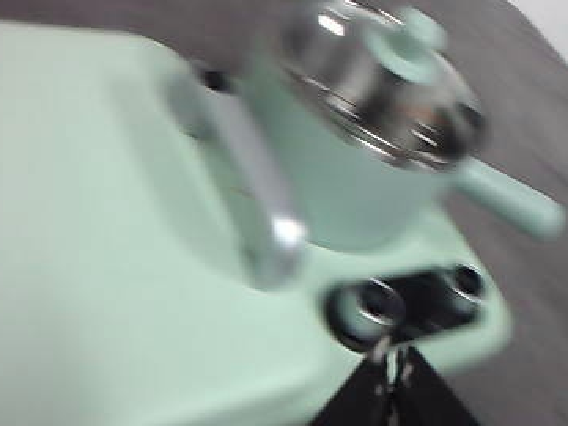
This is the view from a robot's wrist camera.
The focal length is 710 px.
the small mint-green steamer at (372, 121) horizontal offset from tool tip = 1.3 centimeters to the left
